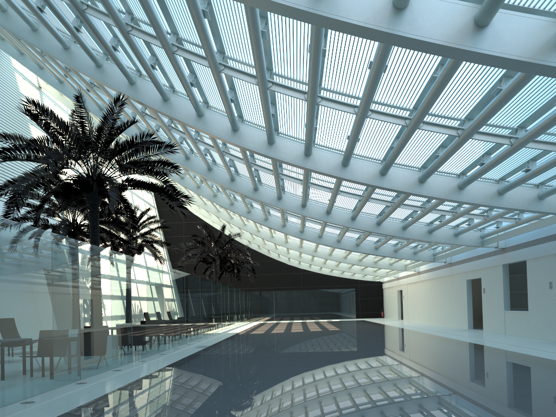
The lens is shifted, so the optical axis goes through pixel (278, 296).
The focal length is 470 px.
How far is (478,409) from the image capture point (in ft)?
19.0

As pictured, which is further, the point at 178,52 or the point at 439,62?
the point at 178,52

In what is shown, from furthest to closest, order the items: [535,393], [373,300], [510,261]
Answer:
[373,300]
[510,261]
[535,393]

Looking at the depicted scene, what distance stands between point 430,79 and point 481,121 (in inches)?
50.5

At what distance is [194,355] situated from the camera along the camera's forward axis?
13.5m

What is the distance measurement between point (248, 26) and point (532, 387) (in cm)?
678

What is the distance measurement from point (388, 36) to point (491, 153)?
5478 millimetres

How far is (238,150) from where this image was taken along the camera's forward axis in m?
14.9

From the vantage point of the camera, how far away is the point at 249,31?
274 inches

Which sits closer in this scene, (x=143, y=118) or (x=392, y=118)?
(x=392, y=118)

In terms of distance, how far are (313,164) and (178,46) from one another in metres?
4.18

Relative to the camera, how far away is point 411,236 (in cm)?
1757

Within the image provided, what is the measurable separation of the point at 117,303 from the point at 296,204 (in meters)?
8.93

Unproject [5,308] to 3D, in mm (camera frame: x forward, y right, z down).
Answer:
(6669, -3844, 170)

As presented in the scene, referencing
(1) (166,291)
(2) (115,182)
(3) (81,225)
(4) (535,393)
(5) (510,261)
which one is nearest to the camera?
(4) (535,393)

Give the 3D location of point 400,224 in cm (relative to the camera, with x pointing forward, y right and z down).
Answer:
(1759, 457, -268)

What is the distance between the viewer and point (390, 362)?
10.7 m

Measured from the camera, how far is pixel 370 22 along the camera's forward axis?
5.49 metres

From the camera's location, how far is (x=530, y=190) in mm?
11446

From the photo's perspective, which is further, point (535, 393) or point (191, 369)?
point (191, 369)

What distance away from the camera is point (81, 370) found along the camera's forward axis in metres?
8.95

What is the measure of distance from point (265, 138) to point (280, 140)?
1.26 ft

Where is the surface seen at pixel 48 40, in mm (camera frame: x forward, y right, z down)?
(11985, -5822, -6471)
